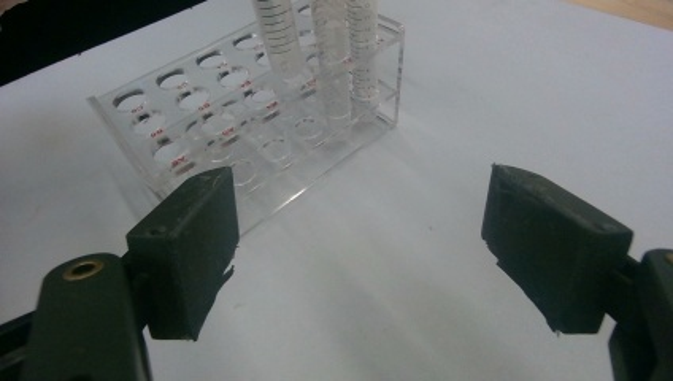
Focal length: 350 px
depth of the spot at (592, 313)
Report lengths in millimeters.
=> 71 millimeters.
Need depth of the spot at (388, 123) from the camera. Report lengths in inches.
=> 9.7 inches.
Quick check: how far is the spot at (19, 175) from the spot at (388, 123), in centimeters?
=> 26.8 centimeters.
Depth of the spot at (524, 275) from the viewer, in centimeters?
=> 8.4 centimeters.
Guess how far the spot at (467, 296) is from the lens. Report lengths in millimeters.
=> 171 millimeters.
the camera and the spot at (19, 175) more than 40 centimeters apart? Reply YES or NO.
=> NO.
